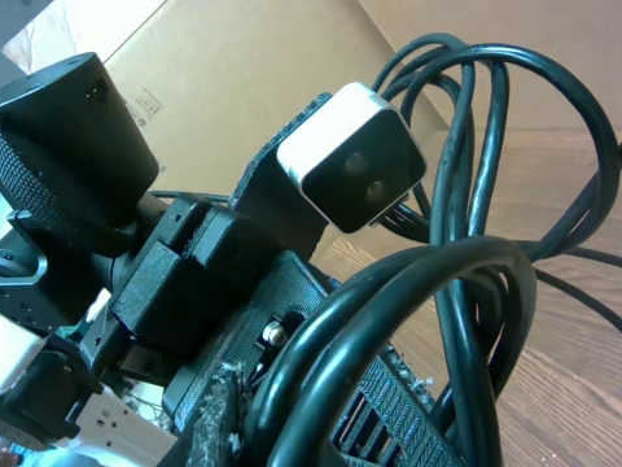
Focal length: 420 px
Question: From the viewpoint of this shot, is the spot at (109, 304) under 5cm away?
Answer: no

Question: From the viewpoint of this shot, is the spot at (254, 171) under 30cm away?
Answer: yes

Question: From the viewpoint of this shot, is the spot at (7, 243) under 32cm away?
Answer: yes

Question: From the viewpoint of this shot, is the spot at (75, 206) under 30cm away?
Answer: yes

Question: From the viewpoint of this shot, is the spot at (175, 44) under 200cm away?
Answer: yes

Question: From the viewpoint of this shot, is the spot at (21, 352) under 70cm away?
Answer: yes

